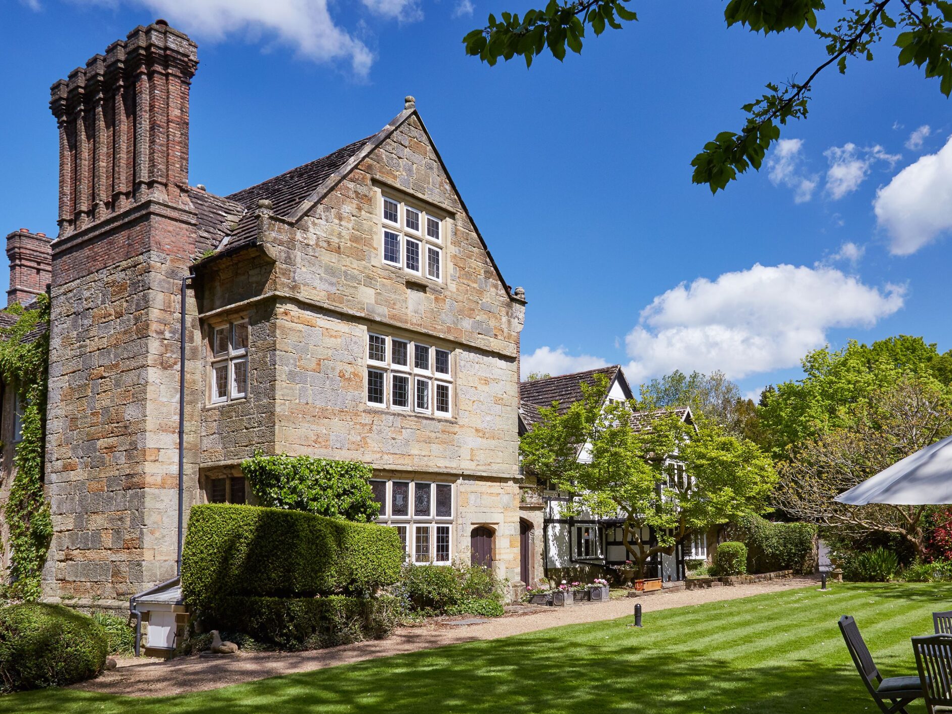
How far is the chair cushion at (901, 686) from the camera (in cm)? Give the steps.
Edge pixels: (878, 687), (922, 691)
Real span ≈ 38.2 cm
Span in the image = √((922 - 878)² + (691 - 687)²) = 44 px
Focal length ≈ 820 px
Distance from the camera = focal length × real span / span in the image = 820 × 38.2 / 44 = 711.9 cm
